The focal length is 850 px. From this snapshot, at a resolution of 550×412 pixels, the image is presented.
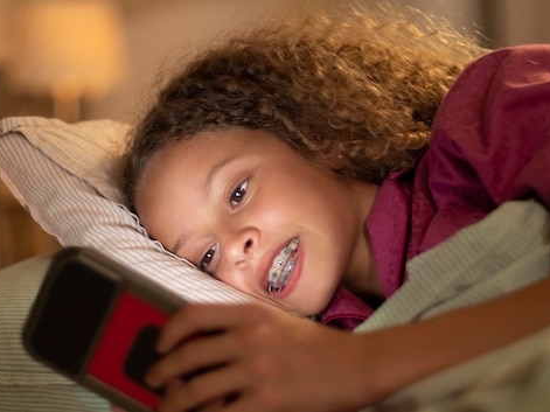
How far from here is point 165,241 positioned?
941 mm

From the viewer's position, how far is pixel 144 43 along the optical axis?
2.67 m

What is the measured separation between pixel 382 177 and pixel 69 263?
1.77 ft

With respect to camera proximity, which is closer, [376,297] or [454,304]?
[454,304]

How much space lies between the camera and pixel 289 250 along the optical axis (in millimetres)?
876

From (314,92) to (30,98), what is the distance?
5.65 feet

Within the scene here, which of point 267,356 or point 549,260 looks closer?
point 267,356

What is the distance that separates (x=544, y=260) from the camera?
0.66m

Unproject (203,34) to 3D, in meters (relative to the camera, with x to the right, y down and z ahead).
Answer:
(-0.21, -0.51, 2.55)

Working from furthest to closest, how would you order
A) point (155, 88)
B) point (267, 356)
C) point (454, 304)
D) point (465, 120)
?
point (155, 88) > point (465, 120) > point (454, 304) > point (267, 356)

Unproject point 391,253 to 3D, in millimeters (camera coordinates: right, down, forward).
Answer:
(121, 50, 876)

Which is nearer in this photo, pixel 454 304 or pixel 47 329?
pixel 47 329

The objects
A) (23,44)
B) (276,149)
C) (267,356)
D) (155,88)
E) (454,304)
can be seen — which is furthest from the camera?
(23,44)

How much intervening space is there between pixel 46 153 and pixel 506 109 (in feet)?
1.79

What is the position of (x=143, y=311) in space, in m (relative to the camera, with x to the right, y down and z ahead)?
(-0.08, 0.07, 0.55)

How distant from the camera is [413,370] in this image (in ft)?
1.81

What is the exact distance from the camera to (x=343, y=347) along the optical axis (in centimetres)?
56

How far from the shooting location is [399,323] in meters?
0.66

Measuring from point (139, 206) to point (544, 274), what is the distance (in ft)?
1.63

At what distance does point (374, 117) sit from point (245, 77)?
6.6 inches

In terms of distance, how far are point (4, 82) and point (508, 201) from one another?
2.09m

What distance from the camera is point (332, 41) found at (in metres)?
1.11

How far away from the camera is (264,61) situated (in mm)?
1064
